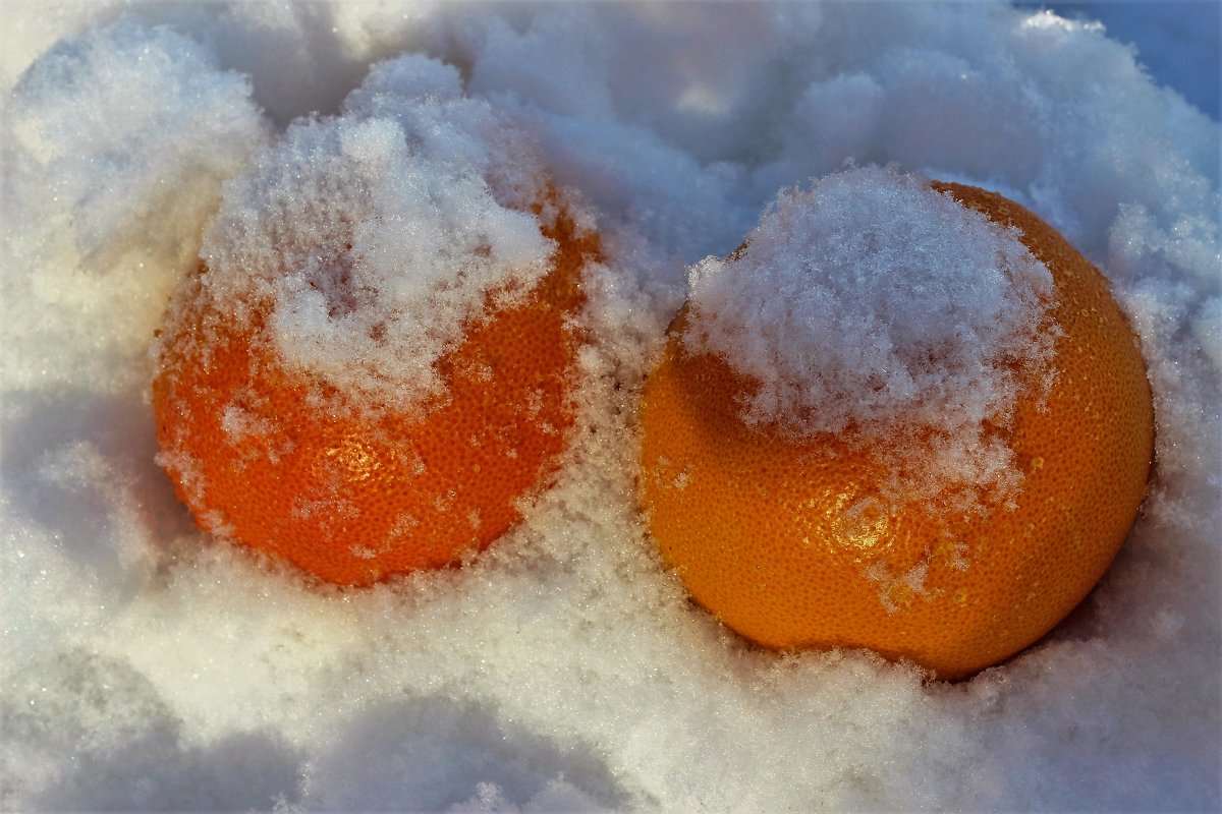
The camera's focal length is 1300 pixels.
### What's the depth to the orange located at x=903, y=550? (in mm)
195

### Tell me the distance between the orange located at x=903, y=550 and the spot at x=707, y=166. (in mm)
99

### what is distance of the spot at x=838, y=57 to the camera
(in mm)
268

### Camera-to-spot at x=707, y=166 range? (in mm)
261

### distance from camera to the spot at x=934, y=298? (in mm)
194

